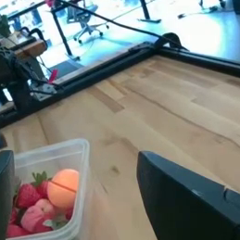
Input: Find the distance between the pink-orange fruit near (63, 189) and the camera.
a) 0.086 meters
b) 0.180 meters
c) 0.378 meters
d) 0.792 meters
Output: c
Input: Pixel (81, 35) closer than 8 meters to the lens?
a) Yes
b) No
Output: a
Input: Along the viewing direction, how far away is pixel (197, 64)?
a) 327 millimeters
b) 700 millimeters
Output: b
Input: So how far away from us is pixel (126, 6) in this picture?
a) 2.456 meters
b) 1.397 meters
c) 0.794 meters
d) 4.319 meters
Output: d
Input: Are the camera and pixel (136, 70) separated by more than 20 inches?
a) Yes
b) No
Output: a
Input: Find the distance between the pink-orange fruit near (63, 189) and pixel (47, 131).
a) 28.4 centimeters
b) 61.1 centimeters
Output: a
